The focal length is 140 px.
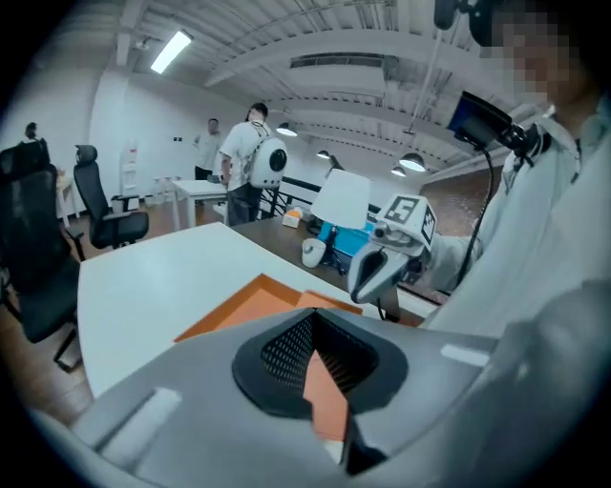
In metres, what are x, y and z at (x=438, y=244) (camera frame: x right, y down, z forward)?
(0.258, 0.005, 0.226)

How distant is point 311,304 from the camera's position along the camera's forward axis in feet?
0.954

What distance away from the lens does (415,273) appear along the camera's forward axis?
0.771 feet

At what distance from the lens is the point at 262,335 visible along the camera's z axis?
0.215ft

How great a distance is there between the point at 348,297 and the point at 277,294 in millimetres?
211

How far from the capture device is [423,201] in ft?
0.640

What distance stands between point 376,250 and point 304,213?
30.65 inches

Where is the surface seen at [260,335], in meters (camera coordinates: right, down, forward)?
(-0.024, 0.049, 0.064)

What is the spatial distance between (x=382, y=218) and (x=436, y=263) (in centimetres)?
15.2

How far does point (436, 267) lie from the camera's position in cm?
23.6

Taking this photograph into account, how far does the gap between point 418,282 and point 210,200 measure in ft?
4.243

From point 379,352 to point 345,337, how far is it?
0.079 feet

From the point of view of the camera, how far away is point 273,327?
0.243 ft

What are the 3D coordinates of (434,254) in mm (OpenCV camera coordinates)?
(251, 24, 230)

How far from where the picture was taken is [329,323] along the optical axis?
0.084 m

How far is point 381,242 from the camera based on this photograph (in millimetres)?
243

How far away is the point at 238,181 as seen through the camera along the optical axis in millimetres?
1053

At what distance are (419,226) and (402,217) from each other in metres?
0.036
